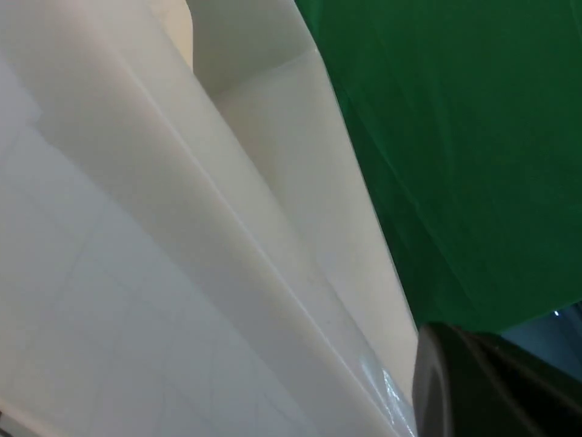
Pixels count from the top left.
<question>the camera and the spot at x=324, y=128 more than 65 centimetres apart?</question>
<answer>Nope</answer>
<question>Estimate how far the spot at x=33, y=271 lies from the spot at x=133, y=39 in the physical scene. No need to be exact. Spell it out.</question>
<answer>Nineteen centimetres</answer>
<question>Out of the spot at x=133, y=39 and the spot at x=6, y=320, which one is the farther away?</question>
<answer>The spot at x=6, y=320</answer>
